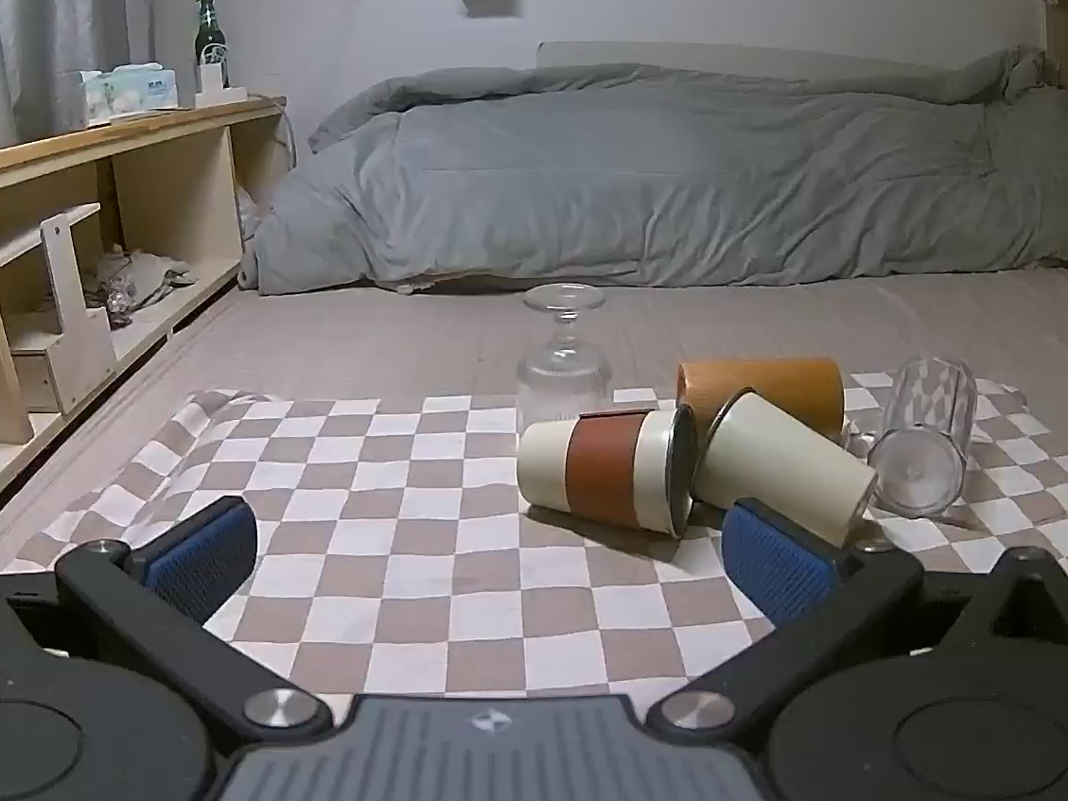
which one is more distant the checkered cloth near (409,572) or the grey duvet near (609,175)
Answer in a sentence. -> Of the checkered cloth near (409,572) and the grey duvet near (609,175), the one farther from the camera is the grey duvet.
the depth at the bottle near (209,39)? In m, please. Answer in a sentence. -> In this image, the depth of the bottle near (209,39) is roughly 1.360 meters.
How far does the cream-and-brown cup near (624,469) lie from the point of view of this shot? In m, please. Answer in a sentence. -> Relative to the camera, the cream-and-brown cup near (624,469) sits at a depth of 0.409 meters.
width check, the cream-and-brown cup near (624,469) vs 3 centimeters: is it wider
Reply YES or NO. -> YES.
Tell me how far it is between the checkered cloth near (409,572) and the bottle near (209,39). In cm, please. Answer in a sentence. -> The bottle near (209,39) lies at a distance from the checkered cloth near (409,572) of about 136.3 centimeters.
